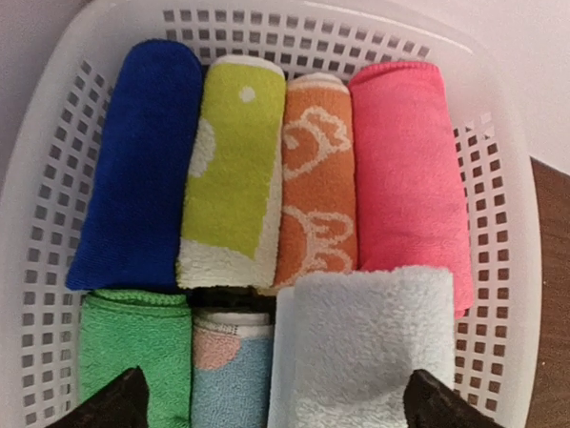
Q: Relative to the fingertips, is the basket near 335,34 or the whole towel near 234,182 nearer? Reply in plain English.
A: For the basket versus the whole towel near 234,182, the item nearer the tool tip is the whole towel.
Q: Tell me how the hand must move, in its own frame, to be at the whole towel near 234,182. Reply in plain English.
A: Measured from the fingertips in the gripper's own frame, the whole towel near 234,182 lies 2.2 cm left, 4.1 cm up and 8.9 cm forward.
